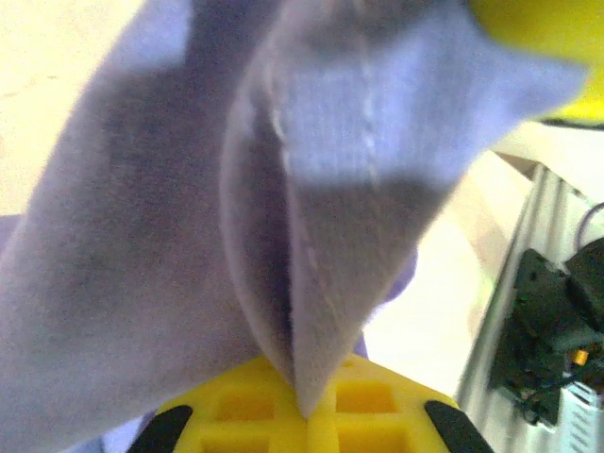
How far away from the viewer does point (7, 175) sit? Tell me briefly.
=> Roughly 290 mm.
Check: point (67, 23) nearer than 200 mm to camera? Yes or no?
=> No.
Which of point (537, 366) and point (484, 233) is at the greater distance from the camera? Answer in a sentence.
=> It's point (484, 233).
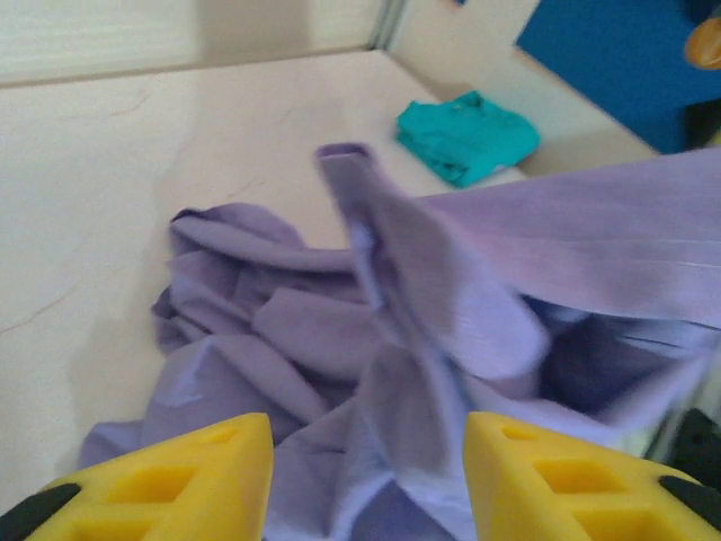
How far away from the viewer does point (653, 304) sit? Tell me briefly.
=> Roughly 107 mm.
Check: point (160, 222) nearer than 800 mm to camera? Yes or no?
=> Yes.
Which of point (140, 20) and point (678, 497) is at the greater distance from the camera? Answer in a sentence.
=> It's point (140, 20).
